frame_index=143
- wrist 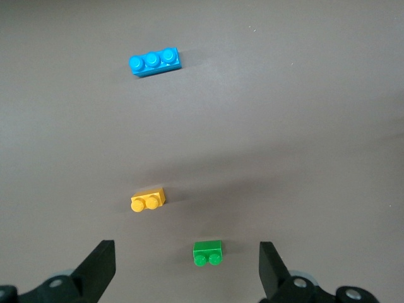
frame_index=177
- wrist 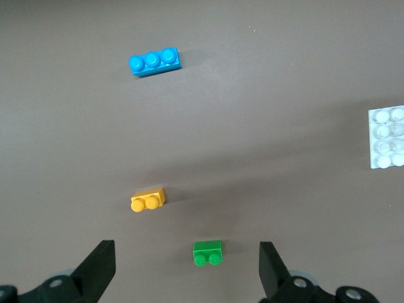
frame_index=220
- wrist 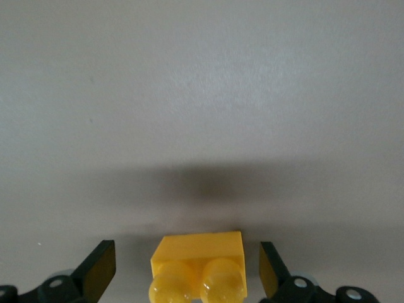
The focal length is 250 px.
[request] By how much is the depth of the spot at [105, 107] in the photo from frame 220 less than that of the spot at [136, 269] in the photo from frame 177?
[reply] 0.397 metres
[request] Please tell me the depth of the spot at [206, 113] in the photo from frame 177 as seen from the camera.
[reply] 0.522 metres
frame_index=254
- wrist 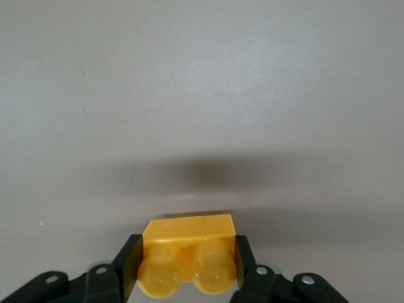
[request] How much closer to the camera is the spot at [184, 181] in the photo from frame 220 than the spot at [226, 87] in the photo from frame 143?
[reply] 0.321 metres
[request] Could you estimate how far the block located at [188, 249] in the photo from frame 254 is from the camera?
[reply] 0.151 metres
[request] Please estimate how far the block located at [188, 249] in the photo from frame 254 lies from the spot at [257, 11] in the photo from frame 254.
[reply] 0.181 metres
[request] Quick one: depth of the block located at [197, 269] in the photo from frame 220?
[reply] 0.153 metres
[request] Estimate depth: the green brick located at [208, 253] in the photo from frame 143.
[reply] 0.532 metres
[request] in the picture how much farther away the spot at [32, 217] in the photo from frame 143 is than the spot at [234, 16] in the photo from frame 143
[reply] 0.084 metres
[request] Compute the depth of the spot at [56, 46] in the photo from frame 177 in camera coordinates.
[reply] 0.508 metres
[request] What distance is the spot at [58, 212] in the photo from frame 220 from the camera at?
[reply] 0.202 metres
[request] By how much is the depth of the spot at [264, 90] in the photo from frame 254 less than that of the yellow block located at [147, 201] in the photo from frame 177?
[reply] 0.306 metres
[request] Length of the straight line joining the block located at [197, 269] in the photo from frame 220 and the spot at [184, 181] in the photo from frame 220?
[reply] 0.065 metres
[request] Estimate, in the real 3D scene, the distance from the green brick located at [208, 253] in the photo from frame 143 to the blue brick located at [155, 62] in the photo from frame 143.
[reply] 0.409 metres
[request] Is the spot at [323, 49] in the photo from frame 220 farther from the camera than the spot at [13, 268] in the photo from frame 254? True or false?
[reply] false
